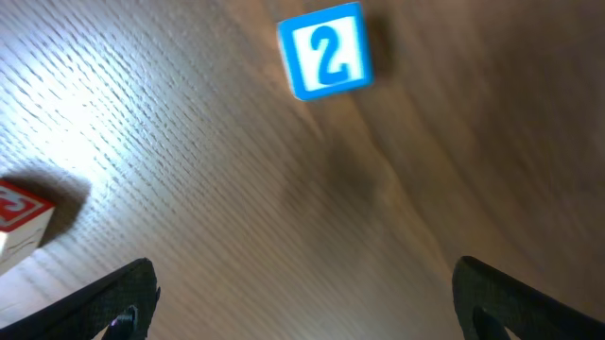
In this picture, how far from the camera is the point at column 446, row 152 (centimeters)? That's 15.8 centimeters.
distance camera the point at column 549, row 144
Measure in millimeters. I'd say 161 millimeters.
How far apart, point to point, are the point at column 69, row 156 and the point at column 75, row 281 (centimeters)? I get 7.2 centimeters.
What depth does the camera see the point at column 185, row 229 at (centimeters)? The point at column 185, row 229 sits about 16.2 centimeters away.
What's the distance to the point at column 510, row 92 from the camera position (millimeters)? 151 millimeters from the camera.
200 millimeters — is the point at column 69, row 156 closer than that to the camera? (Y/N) Y
